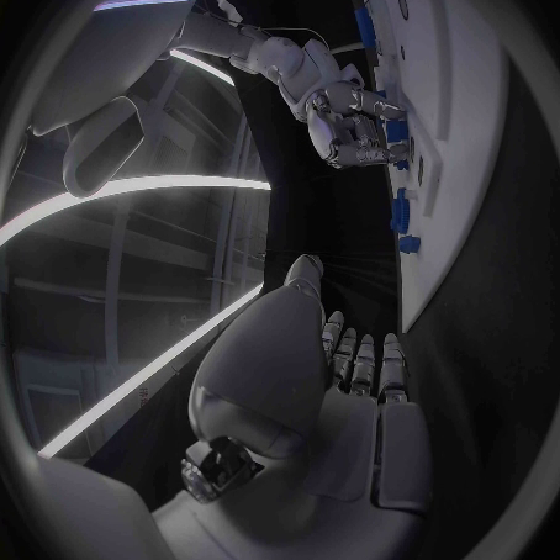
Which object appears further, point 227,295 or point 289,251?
point 227,295

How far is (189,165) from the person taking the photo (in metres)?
1.89

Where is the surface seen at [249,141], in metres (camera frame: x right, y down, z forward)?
(-0.522, -1.847, 2.447)

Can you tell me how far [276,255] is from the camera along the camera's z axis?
1.40 metres

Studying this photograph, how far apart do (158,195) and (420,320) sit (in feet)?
7.26

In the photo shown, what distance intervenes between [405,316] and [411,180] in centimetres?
14.4

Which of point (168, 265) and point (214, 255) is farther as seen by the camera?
point (214, 255)

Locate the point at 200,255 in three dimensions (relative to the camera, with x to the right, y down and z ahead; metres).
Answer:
(-0.980, -0.237, 1.956)

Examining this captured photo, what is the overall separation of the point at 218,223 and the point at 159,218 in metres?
0.86

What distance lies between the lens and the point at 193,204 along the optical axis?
1928 mm

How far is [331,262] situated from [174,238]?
68.66 inches

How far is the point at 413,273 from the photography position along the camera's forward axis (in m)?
0.16

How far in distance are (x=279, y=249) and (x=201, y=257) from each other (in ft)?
3.71

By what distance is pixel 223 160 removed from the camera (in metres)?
2.35

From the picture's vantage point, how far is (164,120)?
146.4 centimetres

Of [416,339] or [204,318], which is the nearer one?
[416,339]

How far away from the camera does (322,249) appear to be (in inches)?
46.46

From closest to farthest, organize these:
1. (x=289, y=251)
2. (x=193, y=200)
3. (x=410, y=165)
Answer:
(x=410, y=165), (x=289, y=251), (x=193, y=200)

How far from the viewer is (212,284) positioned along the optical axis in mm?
2095

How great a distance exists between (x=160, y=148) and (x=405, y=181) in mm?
2382

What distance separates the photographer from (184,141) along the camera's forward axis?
5.755ft

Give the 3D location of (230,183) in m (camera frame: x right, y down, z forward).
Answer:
(-0.554, -0.847, 1.705)

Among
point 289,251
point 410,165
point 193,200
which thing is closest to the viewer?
point 410,165
